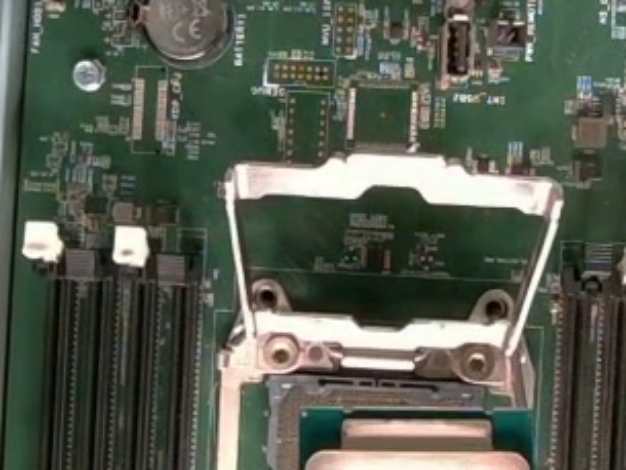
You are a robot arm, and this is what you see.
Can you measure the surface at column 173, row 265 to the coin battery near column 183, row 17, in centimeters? 6.0 cm
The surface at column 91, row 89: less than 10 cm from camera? no
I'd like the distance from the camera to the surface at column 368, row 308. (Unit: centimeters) 20.0 cm
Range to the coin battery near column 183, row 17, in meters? 0.193 m
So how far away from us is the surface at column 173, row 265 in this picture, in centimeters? 18.2 cm
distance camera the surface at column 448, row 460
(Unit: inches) 6.0 in
